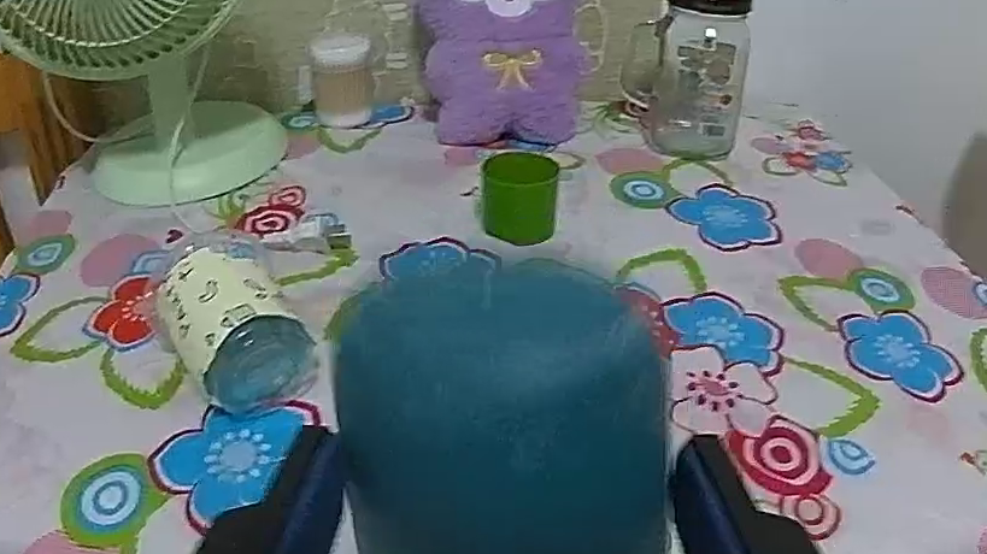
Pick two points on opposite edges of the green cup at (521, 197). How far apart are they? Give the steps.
True span ≈ 4.7 cm
Edges: (481, 195), (555, 200)
Span in pixels = √((555 - 481)² + (200 - 195)²) = 74 px
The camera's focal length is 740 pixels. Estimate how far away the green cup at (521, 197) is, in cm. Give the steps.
Depth = focal length × true span / span in pixels = 740 × 4.7 / 74 = 47.0 cm
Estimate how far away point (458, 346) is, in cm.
10.8
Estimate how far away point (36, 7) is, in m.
0.40
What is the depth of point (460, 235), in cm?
49.9
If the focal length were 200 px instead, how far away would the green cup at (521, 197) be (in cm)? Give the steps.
Depth = focal length × true span / span in pixels = 200 × 4.7 / 74 = 12.7 cm
